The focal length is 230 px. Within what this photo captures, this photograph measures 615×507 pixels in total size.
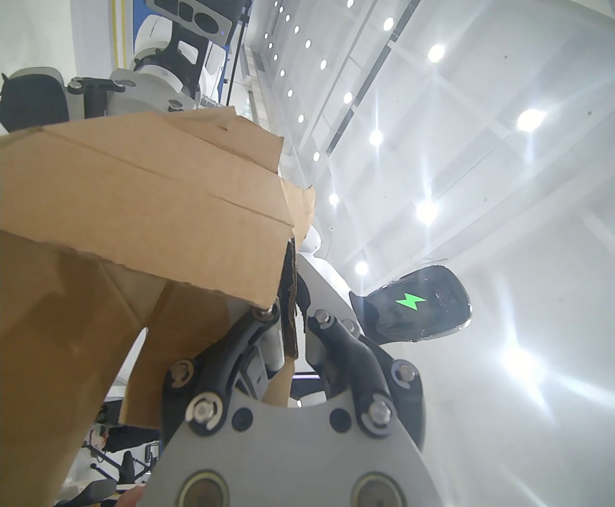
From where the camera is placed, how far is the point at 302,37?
19.523ft

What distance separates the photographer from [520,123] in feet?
10.795

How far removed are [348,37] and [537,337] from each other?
22.666 feet

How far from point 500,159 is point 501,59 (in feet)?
5.222

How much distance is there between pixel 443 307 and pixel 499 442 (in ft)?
14.668

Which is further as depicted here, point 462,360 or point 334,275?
point 462,360

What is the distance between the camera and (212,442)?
55 mm

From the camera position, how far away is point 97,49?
168.4 cm

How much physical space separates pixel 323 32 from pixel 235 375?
7.876m

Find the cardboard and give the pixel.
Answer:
(135, 201)

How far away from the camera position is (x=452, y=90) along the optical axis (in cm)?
386.5

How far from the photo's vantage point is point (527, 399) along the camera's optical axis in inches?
114.86

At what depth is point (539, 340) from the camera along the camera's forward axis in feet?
9.765

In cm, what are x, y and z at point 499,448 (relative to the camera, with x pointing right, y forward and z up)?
(298.2, 297.4, -276.3)

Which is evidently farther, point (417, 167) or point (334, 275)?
point (417, 167)

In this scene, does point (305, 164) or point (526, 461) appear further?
point (305, 164)

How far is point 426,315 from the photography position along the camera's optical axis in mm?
505

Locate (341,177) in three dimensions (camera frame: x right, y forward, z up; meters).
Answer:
(1.175, 5.615, 1.959)
